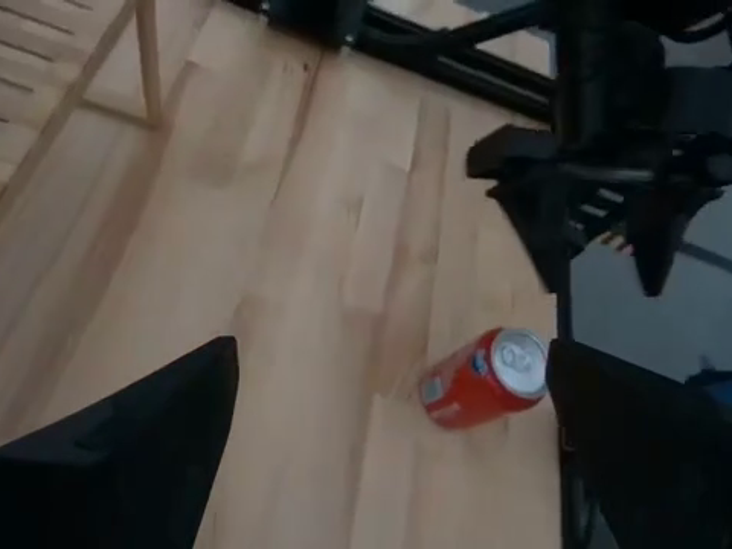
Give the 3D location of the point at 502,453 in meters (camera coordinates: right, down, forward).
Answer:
(0.129, 0.170, 0.467)

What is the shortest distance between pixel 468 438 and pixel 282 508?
0.598 ft

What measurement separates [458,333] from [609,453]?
16.80 inches

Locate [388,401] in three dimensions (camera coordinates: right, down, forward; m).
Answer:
(0.020, 0.117, 0.454)

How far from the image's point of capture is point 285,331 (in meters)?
0.452

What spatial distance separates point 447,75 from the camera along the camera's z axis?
26.15 inches

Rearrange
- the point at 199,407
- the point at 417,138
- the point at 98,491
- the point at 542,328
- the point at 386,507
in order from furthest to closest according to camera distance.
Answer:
the point at 417,138
the point at 542,328
the point at 386,507
the point at 199,407
the point at 98,491

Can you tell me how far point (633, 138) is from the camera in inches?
12.08

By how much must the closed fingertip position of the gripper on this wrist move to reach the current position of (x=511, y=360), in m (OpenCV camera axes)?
(0.100, 0.044, 0.259)

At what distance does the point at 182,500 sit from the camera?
0.078 metres

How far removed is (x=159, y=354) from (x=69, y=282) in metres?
0.098

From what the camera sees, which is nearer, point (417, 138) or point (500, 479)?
point (500, 479)

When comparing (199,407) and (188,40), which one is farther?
(188,40)

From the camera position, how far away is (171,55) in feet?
1.794

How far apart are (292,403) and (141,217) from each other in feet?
0.726

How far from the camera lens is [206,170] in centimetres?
49.9

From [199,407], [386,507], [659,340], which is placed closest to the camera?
[199,407]

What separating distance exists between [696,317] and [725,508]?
2242 millimetres

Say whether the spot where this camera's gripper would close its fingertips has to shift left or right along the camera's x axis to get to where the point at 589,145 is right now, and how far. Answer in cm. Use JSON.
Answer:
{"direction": "right", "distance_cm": 13.4}

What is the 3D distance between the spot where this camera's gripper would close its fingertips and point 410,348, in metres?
0.381

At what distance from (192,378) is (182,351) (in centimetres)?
36.2

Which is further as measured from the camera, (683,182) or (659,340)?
(659,340)

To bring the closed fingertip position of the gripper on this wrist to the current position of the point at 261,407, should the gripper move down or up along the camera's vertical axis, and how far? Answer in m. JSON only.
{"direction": "down", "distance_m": 0.093}

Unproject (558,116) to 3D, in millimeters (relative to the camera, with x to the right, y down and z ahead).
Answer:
(131, -107, 337)

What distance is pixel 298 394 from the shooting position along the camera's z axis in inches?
16.96

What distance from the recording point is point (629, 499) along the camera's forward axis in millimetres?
82

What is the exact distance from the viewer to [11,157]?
0.880 ft
